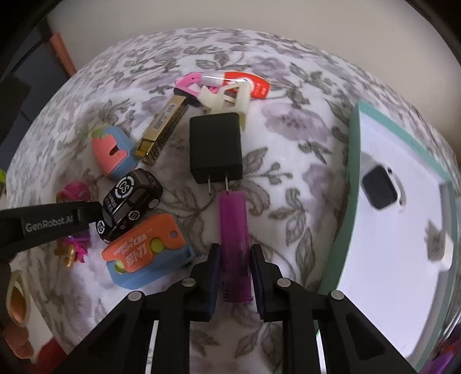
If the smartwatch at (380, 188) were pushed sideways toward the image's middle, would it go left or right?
Left.
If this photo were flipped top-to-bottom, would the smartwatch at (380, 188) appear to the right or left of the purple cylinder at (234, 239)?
Right.
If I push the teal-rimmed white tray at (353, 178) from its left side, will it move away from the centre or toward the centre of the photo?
Away from the centre.
